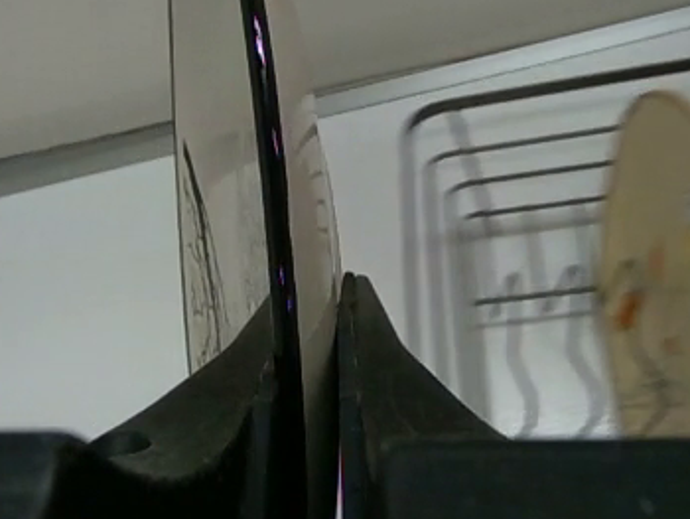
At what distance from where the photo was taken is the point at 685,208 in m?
0.337

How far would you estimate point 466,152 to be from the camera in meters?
0.548

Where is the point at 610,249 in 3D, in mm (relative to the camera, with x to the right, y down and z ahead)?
(146, -6, 429)

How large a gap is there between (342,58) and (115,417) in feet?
1.037

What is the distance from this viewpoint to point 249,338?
0.111m

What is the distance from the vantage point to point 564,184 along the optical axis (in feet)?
1.697

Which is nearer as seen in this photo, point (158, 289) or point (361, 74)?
point (158, 289)

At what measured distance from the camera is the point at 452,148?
1.821 ft

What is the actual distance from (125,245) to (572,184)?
326mm

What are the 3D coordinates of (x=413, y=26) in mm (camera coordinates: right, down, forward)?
(53, -180, 591)

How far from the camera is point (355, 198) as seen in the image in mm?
554

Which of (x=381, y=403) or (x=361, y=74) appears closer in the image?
(x=381, y=403)

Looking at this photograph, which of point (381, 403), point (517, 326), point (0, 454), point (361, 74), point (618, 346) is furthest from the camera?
point (361, 74)

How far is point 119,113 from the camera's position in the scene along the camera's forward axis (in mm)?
650

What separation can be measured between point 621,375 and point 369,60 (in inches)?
12.60

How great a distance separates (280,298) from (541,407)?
1.224ft

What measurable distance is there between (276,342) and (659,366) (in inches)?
12.42

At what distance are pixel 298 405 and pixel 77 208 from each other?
565 millimetres

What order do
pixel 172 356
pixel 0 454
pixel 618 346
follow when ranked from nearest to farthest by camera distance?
pixel 0 454
pixel 618 346
pixel 172 356

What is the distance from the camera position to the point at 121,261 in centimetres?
58.1

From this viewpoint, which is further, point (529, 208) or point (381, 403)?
point (529, 208)

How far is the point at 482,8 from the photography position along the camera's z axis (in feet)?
1.905

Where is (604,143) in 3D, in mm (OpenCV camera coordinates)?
(177, -79, 525)
